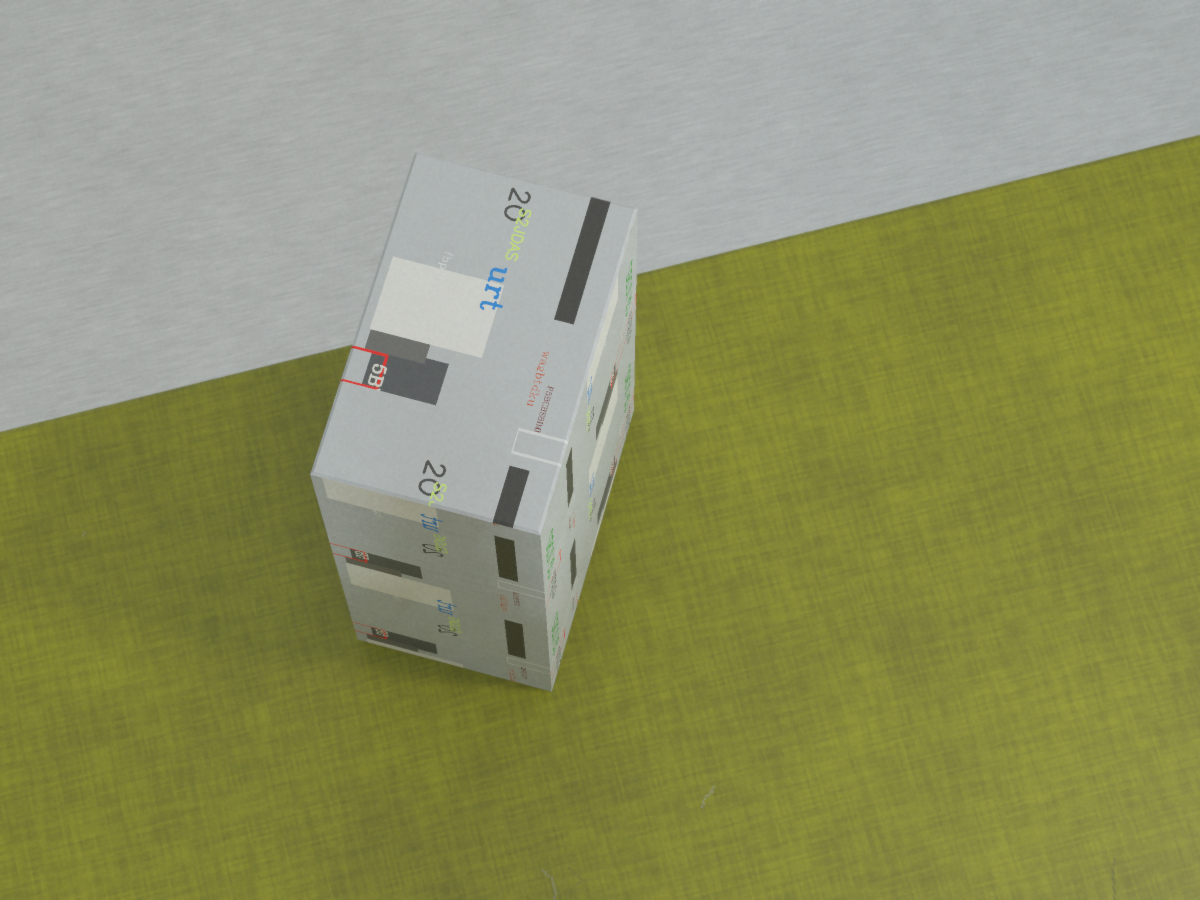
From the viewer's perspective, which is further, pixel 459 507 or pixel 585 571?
pixel 585 571

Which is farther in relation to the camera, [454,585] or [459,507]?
[454,585]

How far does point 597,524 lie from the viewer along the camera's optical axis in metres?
0.931

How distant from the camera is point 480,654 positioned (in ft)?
2.972

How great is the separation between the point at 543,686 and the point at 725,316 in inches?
5.17

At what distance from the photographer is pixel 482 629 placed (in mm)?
879

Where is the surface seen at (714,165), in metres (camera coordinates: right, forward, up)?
(0.074, 2.010, 0.184)

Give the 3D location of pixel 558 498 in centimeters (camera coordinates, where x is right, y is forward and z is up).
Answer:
(-1.1, 79.8, -1.2)

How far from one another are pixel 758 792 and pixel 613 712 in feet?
0.160

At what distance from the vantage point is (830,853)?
0.909m

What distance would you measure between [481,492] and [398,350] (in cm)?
4.4

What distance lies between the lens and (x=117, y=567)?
938 millimetres

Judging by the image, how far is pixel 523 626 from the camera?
34.00 inches

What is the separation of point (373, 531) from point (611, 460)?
0.407ft

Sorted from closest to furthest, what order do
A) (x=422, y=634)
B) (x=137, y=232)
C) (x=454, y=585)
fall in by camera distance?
(x=454, y=585), (x=422, y=634), (x=137, y=232)

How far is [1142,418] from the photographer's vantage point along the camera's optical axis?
3.124 feet

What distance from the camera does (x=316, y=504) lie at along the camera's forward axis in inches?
37.17
